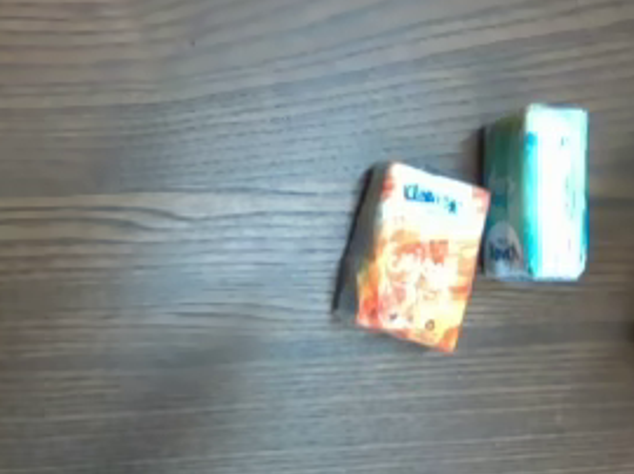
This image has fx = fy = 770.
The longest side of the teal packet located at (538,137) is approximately 7.4 centimeters.
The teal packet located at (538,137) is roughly 4.0 centimeters across.
